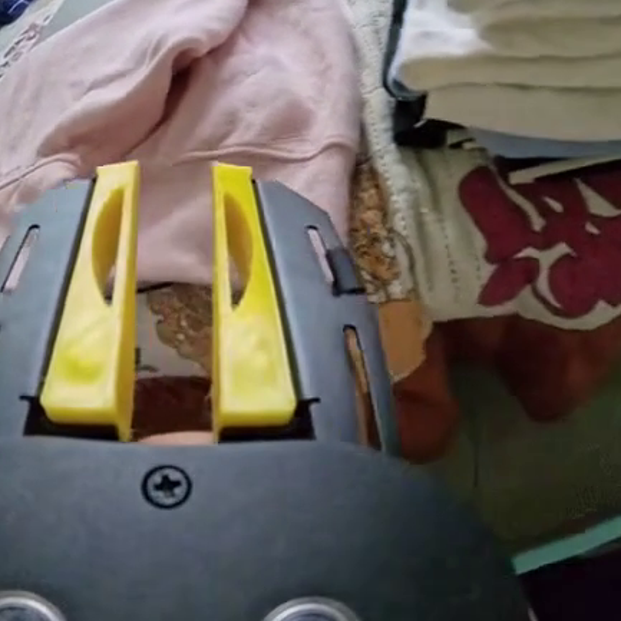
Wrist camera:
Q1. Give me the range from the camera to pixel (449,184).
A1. 24.8 centimeters

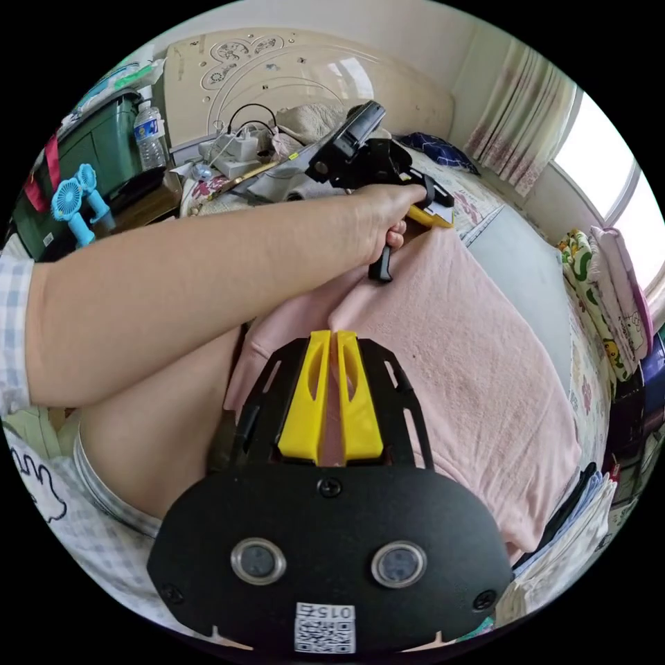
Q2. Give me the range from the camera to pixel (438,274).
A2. 27.3 centimeters

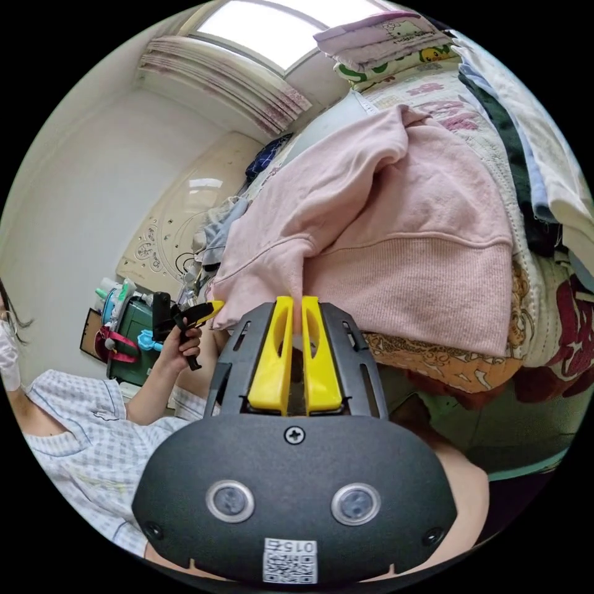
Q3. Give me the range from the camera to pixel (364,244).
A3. 17.0 centimeters

